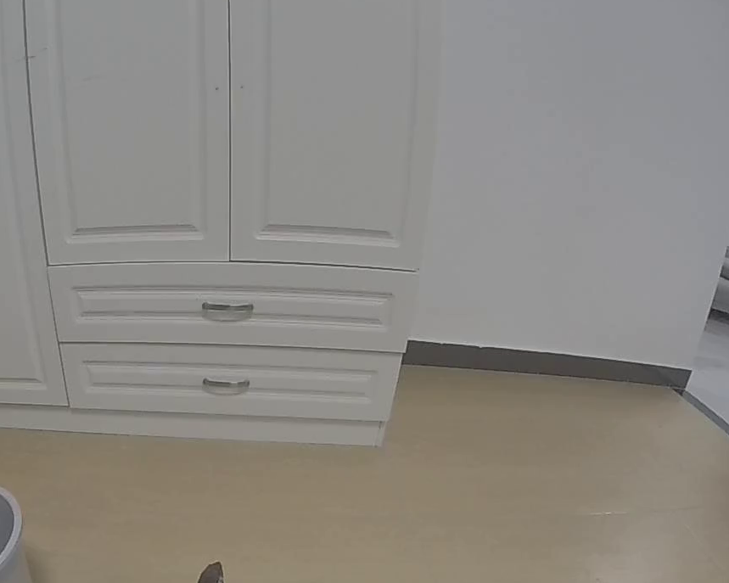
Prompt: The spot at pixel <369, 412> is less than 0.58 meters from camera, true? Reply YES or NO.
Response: NO

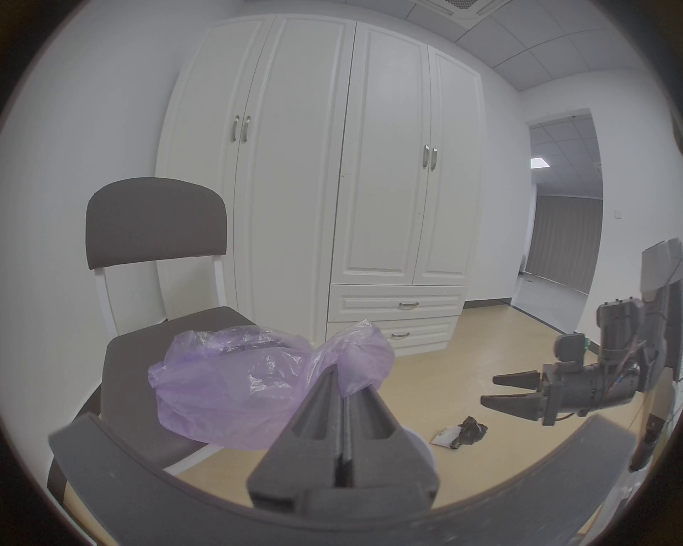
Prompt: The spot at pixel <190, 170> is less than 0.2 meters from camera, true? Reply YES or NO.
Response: NO

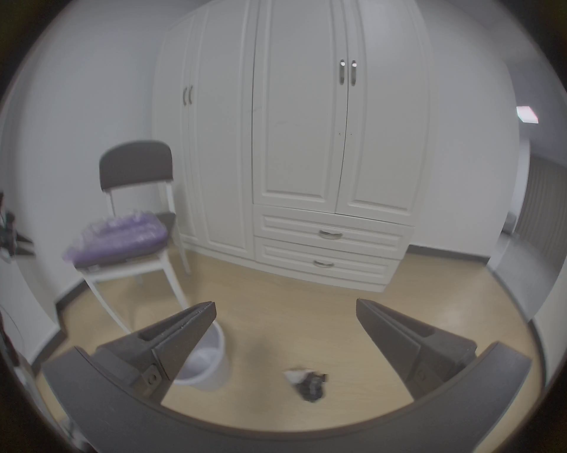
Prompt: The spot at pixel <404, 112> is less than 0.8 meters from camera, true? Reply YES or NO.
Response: YES

